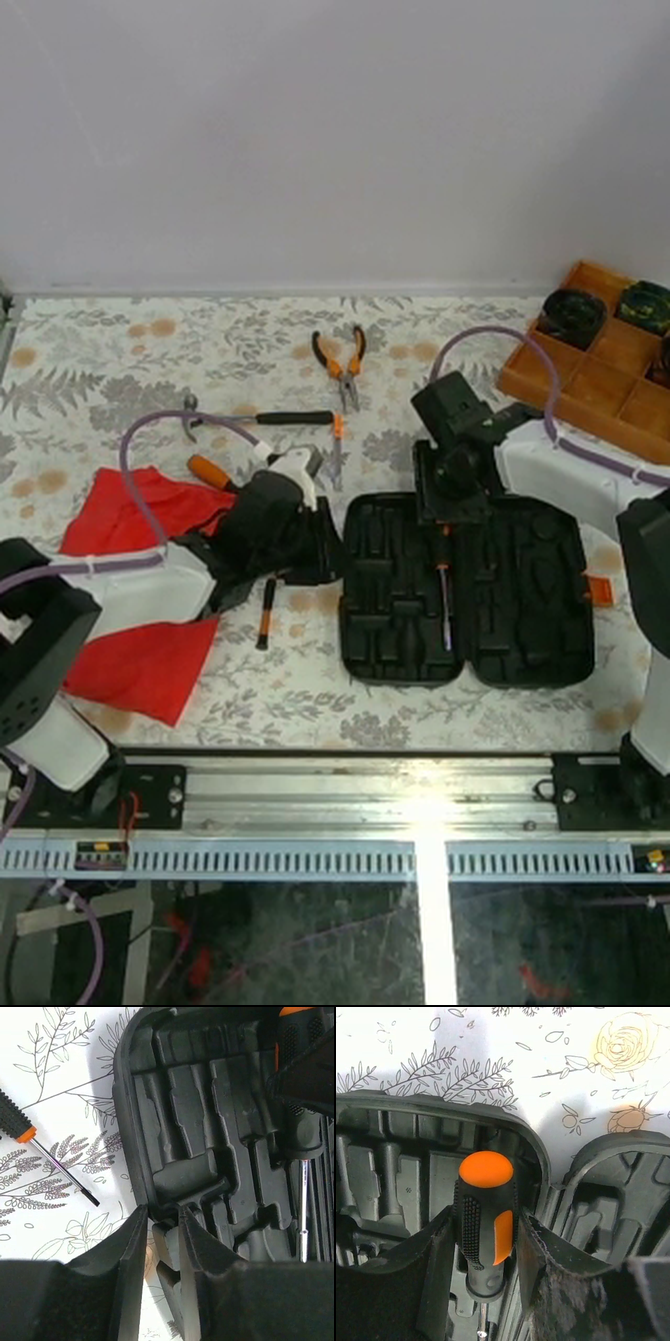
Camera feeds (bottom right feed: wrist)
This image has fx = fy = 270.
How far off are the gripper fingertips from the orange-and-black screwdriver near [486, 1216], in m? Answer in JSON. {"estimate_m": 0.03}
